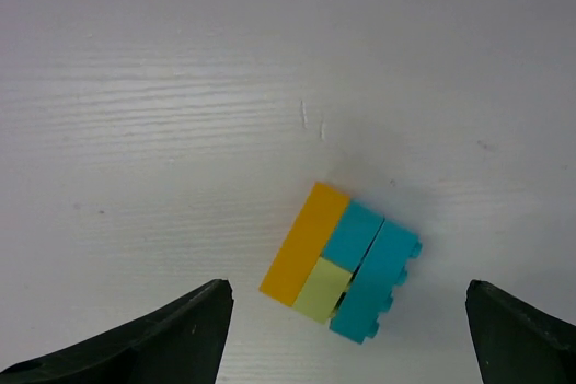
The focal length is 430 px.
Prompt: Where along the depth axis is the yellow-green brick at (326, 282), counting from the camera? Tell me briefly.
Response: The yellow-green brick at (326, 282) sits about 21.4 centimetres away.

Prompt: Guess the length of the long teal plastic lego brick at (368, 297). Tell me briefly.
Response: 6.2 centimetres, roughly.

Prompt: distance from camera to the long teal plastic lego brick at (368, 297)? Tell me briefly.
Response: Depth: 21.4 centimetres.

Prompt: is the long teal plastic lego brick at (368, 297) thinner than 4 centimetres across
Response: Yes.

